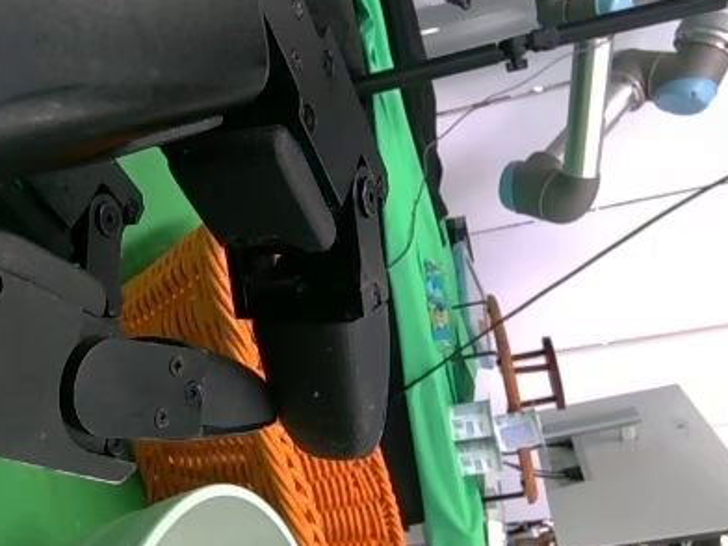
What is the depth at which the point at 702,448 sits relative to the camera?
56.98 inches

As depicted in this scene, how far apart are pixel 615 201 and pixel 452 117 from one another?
0.48 metres

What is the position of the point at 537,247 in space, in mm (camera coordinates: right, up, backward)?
(466, 67, -2044)

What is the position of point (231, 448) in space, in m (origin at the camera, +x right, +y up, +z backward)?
(-0.058, -0.077, -0.315)

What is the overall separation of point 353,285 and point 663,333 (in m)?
2.06

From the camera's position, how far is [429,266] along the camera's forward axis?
1086 mm

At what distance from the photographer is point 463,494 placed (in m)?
1.03

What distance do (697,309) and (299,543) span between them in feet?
6.28

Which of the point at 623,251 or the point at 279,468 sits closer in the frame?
the point at 279,468

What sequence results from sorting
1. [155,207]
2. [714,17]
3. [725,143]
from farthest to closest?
[725,143], [714,17], [155,207]

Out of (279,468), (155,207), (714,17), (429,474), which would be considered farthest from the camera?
(714,17)

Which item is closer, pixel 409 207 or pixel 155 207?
pixel 155 207

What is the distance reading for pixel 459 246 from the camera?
171.9 centimetres

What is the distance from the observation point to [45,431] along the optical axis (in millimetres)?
94

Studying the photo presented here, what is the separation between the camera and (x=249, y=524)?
255 mm

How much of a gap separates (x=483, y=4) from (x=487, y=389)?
0.80 m

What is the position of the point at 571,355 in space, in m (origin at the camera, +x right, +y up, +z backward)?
(0.564, -0.228, -2.070)

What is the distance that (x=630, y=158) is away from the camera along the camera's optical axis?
1.92m

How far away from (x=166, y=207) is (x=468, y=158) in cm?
156.6

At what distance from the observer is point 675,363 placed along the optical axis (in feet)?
6.74

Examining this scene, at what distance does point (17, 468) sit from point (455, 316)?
43.71 inches

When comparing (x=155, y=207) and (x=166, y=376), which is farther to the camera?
(x=155, y=207)

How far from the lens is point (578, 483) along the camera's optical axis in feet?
4.76
